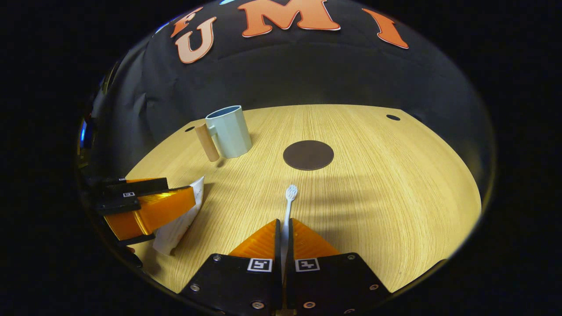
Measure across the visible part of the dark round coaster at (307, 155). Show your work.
Real span: about 8.7 cm
Edges: (283, 155), (333, 155)
Span in the image = 333 - 283 = 50 px
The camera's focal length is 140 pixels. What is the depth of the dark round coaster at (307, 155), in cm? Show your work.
Depth = focal length * real span / span in the image = 140 * 8.7 / 50 = 24.4 cm
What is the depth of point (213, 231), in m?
0.14
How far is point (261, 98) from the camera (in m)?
0.50
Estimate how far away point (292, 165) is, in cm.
21.9
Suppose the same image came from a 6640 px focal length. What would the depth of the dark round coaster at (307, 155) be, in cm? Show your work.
Depth = focal length * real span / span in the image = 6640 * 8.7 / 50 = 1155.4 cm
